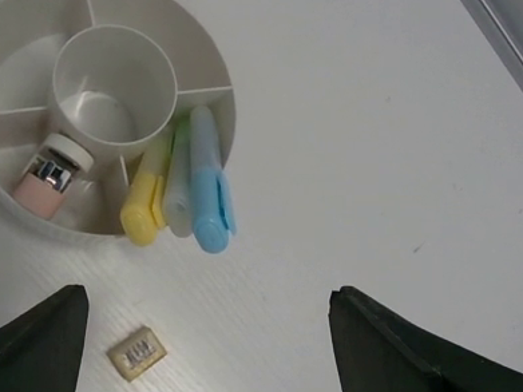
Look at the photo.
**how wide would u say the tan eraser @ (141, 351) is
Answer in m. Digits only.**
0.033

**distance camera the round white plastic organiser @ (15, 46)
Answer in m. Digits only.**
0.314

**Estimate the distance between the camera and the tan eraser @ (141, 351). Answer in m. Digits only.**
0.350

